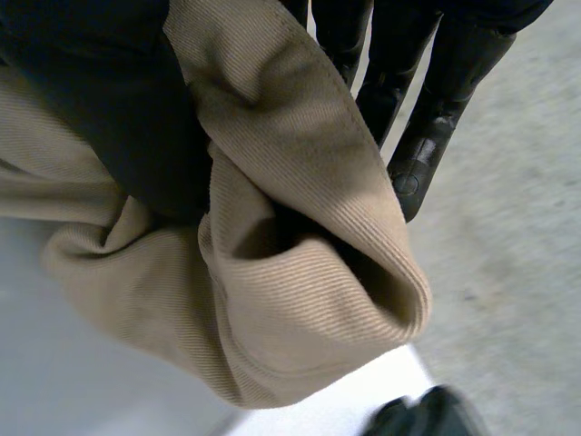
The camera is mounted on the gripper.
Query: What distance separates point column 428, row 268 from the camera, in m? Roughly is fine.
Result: 0.51 m
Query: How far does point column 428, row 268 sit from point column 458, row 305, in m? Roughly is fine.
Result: 0.06 m
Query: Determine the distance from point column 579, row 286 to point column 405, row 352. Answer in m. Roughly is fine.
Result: 0.23 m
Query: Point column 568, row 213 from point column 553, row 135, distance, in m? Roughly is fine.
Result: 0.10 m
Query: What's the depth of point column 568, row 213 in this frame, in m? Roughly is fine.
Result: 0.45 m
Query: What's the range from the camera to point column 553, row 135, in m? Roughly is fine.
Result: 0.46 m
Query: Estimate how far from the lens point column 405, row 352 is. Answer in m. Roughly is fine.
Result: 0.48 m
